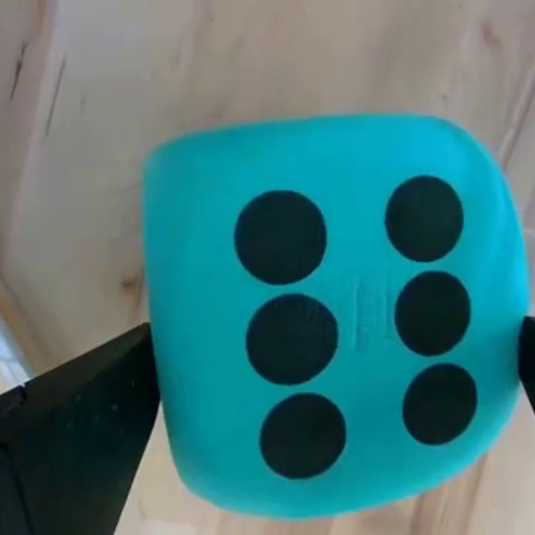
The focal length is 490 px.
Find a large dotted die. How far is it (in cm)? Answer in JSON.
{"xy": [336, 272], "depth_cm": 9.3}
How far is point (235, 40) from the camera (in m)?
0.156
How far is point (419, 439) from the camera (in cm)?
9.7
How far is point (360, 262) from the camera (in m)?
0.094
